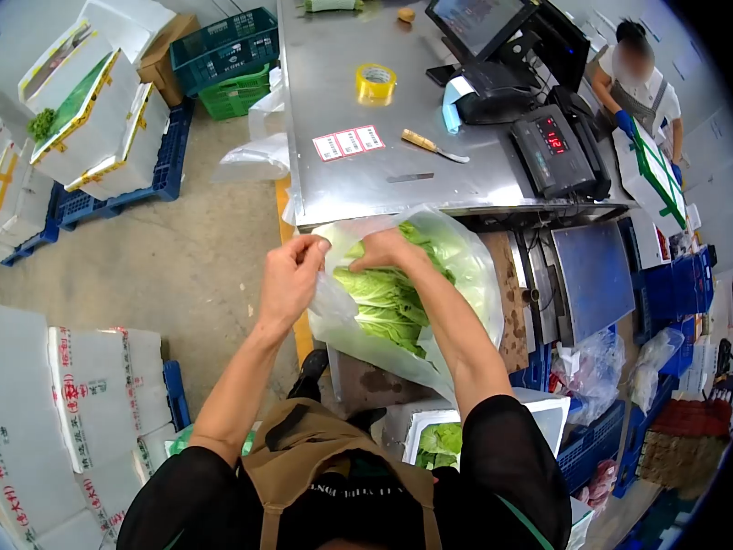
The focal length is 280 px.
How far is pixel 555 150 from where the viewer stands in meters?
0.59

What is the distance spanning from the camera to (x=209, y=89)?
1.13m

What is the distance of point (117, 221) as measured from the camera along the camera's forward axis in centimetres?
124.2

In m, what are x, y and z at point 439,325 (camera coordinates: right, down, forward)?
(0.106, 0.071, 0.393)

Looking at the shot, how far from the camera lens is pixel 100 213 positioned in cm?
118.3

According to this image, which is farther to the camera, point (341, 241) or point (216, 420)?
point (341, 241)

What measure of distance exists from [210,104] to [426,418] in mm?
1852

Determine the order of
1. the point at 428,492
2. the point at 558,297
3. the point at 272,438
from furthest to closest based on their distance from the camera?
the point at 558,297 → the point at 272,438 → the point at 428,492

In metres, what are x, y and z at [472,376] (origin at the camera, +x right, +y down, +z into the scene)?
(0.146, 0.134, 0.345)

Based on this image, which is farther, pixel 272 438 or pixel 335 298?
pixel 272 438

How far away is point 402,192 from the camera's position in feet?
1.97

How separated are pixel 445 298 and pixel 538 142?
0.59m

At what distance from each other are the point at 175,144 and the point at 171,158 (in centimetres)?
12.1

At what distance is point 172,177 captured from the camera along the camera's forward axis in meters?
1.25

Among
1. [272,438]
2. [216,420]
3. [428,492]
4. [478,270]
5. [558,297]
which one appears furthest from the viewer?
[558,297]

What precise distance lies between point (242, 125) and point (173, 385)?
1564 mm

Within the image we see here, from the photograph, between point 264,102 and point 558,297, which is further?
point 558,297

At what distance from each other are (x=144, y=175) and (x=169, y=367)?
1083mm

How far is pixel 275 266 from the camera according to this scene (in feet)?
0.98

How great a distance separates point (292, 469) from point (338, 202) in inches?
19.36

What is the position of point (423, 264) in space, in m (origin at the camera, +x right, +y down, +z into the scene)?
(0.089, -0.017, 0.437)

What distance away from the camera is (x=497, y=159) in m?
0.68

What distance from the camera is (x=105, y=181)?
104.3cm
